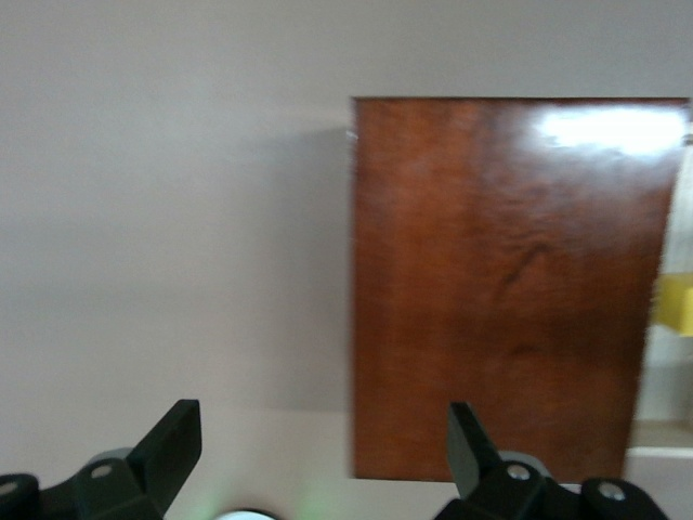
[INFO] lateral correction for the box @ (677,303): right: 0.333 m
[INFO] the box @ (677,303) forward offset from fingertips along the gripper's axis: 0.247 m
[INFO] gripper-frame vertical shift to the box @ (677,303): up: 0.002 m
